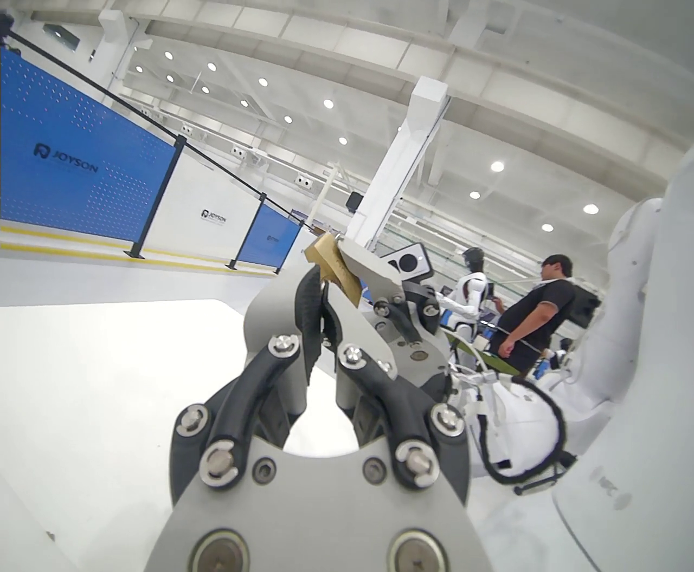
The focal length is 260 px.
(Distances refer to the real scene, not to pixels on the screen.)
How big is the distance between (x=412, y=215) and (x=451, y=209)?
101.0 cm

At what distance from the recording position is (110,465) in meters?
0.248

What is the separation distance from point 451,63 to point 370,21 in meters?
1.802

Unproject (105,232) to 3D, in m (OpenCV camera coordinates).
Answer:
(-1.874, -0.477, 2.095)

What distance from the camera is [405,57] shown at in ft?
14.709

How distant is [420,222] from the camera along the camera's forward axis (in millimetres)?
6928

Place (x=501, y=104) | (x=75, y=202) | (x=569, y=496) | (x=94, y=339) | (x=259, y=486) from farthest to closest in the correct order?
1. (x=501, y=104)
2. (x=75, y=202)
3. (x=94, y=339)
4. (x=569, y=496)
5. (x=259, y=486)

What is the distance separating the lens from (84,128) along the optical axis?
1.605 meters

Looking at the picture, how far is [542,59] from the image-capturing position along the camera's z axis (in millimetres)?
3916

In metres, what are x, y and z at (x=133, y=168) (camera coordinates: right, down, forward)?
(-1.573, -0.979, 2.009)

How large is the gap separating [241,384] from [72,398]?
35.1cm

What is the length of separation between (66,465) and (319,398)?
413 millimetres

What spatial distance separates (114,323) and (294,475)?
1.740 feet

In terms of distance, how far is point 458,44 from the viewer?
4114mm

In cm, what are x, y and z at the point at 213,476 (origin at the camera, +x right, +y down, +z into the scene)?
(-3.0, 5.0, 6.6)

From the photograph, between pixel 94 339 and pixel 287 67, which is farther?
pixel 287 67

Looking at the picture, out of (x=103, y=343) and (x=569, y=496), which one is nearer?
(x=569, y=496)

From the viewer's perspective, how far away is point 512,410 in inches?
12.48

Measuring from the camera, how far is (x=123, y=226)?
2.196m

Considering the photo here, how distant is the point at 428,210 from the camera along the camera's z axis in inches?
268.86

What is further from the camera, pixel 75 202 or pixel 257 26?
pixel 257 26

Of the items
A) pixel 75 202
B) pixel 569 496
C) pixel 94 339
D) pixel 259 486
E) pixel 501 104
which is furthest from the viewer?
pixel 501 104

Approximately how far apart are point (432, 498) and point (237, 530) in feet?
0.160
